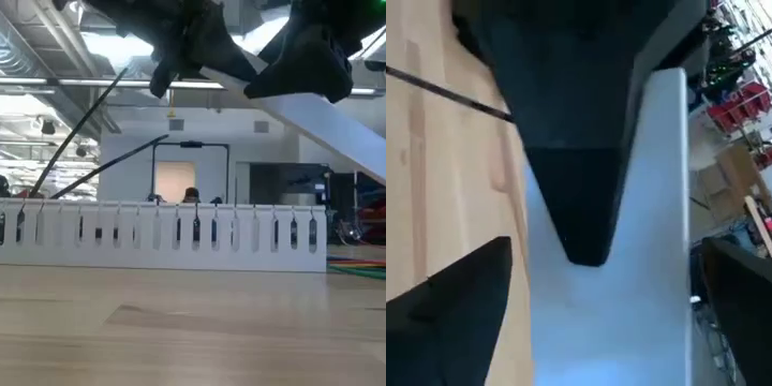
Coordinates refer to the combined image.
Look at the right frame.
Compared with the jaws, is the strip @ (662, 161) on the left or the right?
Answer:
right
